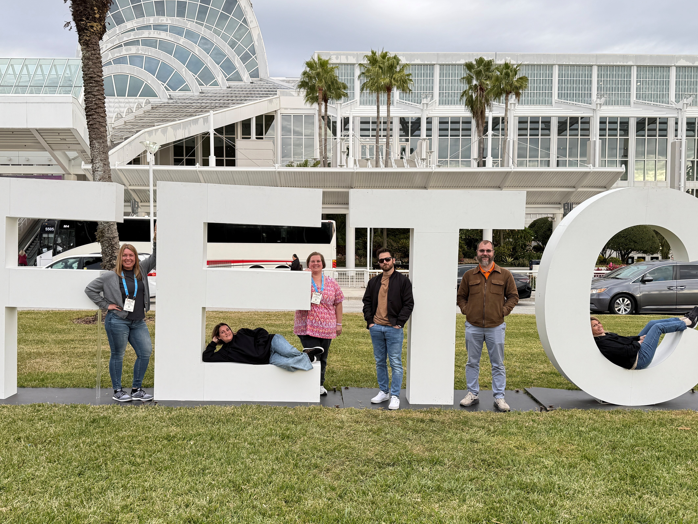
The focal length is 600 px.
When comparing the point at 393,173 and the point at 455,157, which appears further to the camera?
the point at 455,157

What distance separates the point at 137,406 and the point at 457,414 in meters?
3.53

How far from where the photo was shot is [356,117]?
43413 millimetres

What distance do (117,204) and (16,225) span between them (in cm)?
152

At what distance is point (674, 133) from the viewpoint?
4861 cm

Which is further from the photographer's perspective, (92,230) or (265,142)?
(265,142)

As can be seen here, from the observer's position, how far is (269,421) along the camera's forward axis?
19.6 feet

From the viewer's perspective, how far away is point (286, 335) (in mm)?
12741

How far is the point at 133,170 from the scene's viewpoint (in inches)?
1207

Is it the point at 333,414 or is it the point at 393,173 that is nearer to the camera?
the point at 333,414

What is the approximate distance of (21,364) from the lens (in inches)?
349

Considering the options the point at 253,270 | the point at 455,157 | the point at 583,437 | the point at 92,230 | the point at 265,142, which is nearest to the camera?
the point at 583,437

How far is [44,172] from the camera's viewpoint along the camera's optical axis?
3231cm

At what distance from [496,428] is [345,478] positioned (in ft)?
6.79

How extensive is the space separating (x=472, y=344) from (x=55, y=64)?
39007 mm

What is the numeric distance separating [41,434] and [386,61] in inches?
1316

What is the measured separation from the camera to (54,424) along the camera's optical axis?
575 cm

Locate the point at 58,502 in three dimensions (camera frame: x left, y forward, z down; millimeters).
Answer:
(1955, 3917, 1615)

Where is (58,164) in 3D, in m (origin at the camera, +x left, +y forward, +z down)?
(14.85, 30.56, -4.97)

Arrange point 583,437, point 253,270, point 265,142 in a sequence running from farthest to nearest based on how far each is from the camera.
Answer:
point 265,142, point 253,270, point 583,437

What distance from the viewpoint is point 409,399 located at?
23.2 feet

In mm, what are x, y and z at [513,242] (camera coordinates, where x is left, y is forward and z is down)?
(-10183, 37314, -1157)

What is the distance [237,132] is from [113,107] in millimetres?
12868
